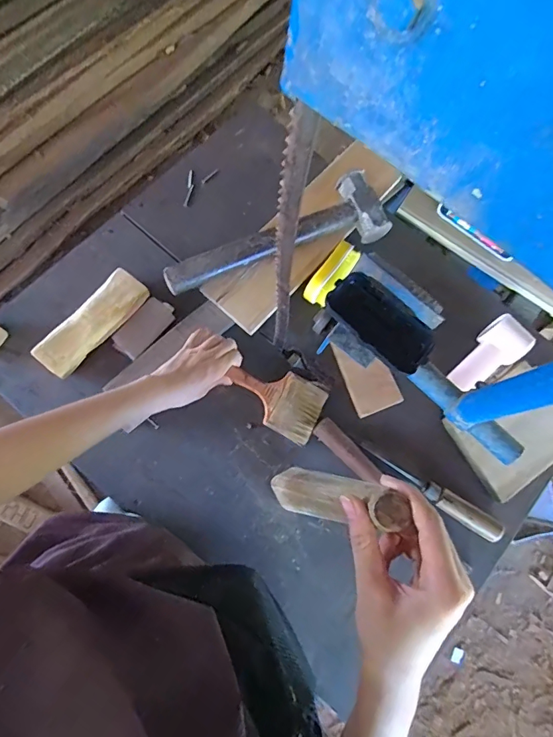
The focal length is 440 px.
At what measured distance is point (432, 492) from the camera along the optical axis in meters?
0.64

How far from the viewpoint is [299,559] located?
614mm

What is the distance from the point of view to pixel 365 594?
0.28 m

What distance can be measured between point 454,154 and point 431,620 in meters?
0.26

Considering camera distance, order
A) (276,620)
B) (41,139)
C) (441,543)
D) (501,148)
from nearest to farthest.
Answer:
(501,148) → (441,543) → (276,620) → (41,139)

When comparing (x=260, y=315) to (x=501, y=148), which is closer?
(x=501, y=148)

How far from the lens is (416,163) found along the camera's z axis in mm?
193

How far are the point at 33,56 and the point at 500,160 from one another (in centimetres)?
149.0

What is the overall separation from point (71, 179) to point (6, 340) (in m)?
0.93

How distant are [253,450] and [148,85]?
4.342 ft

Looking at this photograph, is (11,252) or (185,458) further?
(11,252)

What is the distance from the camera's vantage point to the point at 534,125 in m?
0.15

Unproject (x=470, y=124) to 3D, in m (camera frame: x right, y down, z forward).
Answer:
(0.073, -0.091, 0.164)

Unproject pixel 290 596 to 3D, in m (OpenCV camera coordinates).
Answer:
(0.019, 0.317, 0.607)

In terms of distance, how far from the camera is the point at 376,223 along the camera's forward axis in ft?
2.24

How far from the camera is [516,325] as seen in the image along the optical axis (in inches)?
26.94

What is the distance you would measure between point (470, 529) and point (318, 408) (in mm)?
275

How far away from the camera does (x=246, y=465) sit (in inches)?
25.07

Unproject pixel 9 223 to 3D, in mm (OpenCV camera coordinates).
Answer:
(-799, -433, 1310)

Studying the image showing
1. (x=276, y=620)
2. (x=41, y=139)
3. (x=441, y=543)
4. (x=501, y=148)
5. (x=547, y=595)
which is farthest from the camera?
(x=547, y=595)

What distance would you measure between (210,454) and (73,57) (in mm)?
1288

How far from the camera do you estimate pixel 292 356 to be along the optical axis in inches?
27.11

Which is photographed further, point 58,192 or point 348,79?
point 58,192
